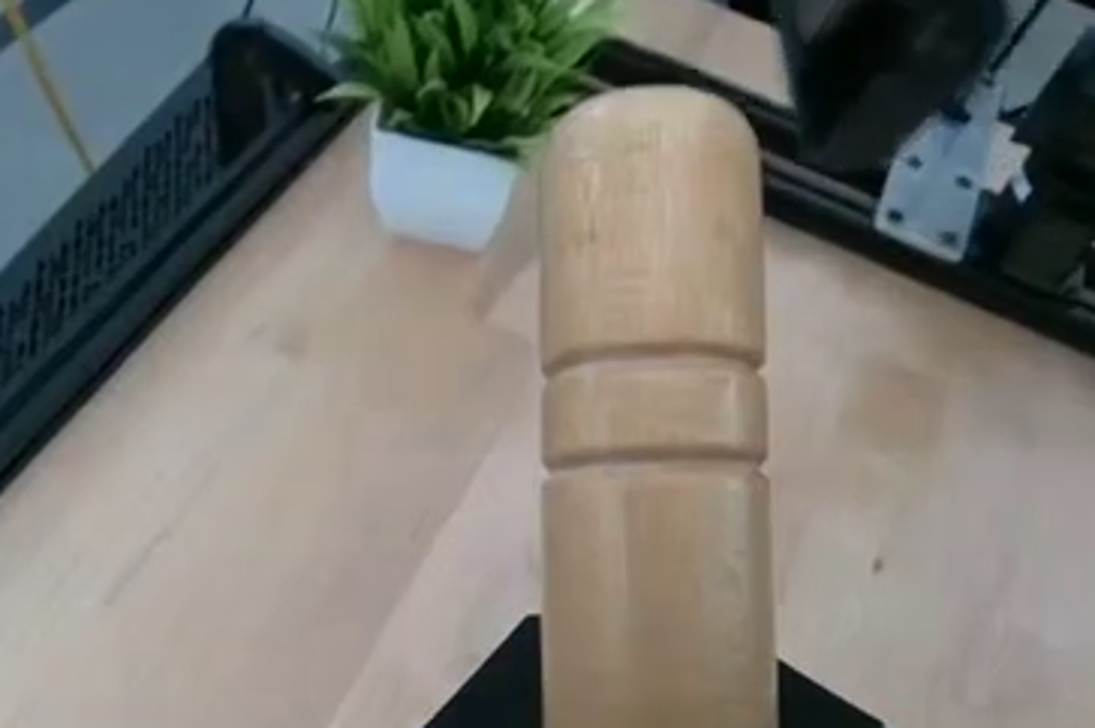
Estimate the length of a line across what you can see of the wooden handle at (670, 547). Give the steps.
Physical span ≈ 1.4 cm
Edge pixels: (546, 549), (769, 546)
Apparent span = √((769 − 546)² + (549 − 546)²) = 223 px
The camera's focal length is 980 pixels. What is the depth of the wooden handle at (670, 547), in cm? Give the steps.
Depth = focal length × physical span / apparent span = 980 × 1.4 / 223 = 6.2 cm
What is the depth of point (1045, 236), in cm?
49.8
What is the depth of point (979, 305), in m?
0.529
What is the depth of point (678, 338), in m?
0.060
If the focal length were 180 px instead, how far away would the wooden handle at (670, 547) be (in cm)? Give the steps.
Depth = focal length × physical span / apparent span = 180 × 1.4 / 223 = 1.1 cm
